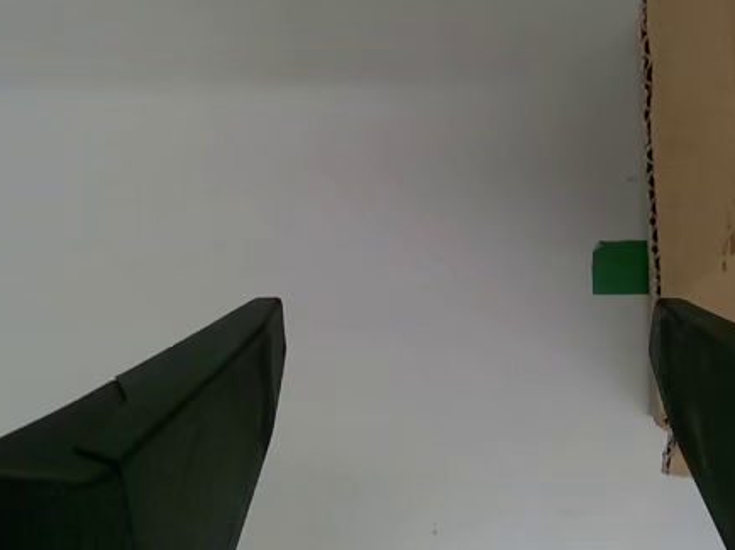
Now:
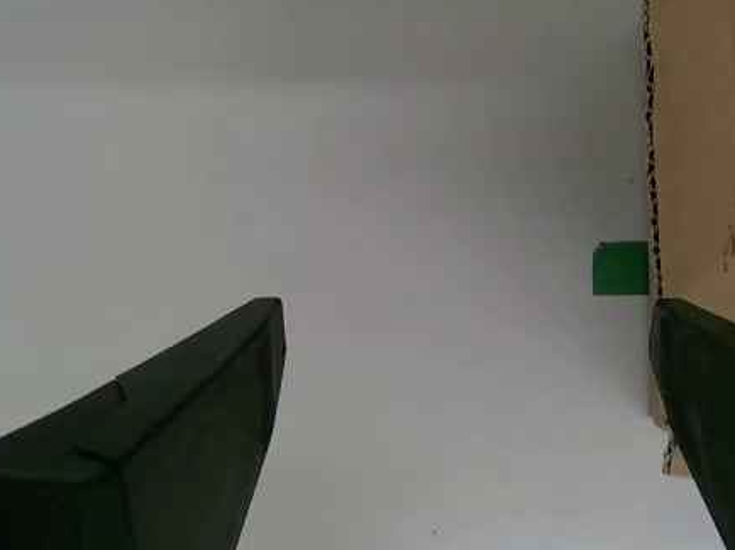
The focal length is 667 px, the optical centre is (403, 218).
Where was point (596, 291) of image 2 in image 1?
[596, 291]
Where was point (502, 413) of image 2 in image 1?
[501, 413]
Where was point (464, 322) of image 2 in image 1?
[463, 322]
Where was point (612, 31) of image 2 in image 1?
[610, 30]
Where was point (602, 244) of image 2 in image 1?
[601, 243]
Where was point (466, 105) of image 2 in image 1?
[464, 105]
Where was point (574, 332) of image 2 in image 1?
[574, 332]
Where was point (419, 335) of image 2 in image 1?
[418, 336]
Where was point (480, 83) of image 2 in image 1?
[478, 83]
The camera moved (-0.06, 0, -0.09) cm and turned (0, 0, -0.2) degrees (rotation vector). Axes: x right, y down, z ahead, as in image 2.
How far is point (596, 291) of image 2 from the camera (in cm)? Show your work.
In image 1: (596, 291)
Lens distortion: small
With the camera's turn undone = (596, 291) rotated by (0, 0, 0.2) degrees = (596, 292)
Parallax in y = 292 - 291 = 1 px, too small to triangulate
Estimated depth ~ 31.4 cm
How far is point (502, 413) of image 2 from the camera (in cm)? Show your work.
In image 1: (501, 413)
Lens distortion: small
With the camera's turn undone = (501, 413) rotated by (0, 0, 0.2) degrees = (500, 413)
Parallax in x = 500 - 502 = -2 px, too small to triangulate
Estimated depth ~ 31.1 cm
